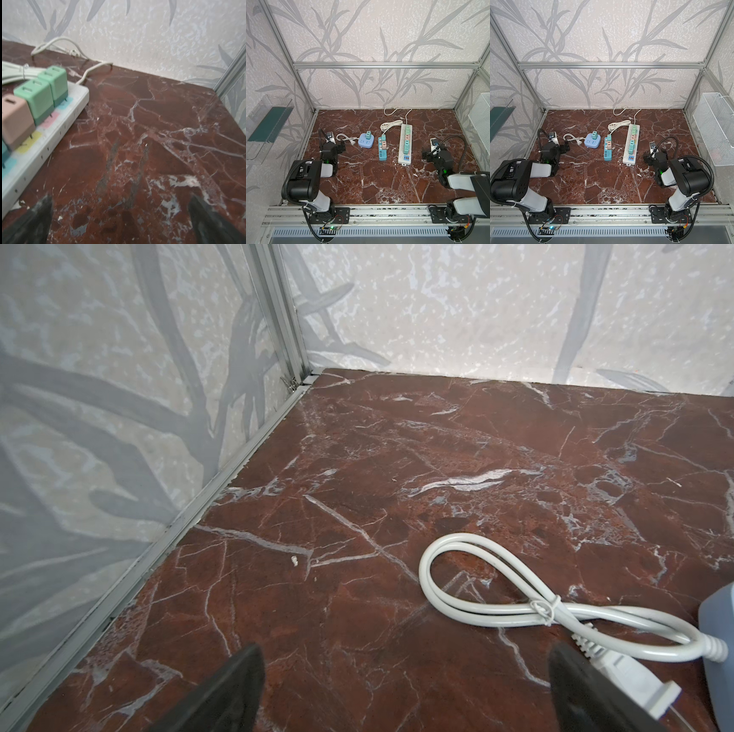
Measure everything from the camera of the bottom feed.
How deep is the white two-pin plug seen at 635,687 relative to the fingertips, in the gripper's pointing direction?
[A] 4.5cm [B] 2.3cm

B

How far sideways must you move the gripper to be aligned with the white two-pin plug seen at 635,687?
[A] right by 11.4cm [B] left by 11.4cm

A

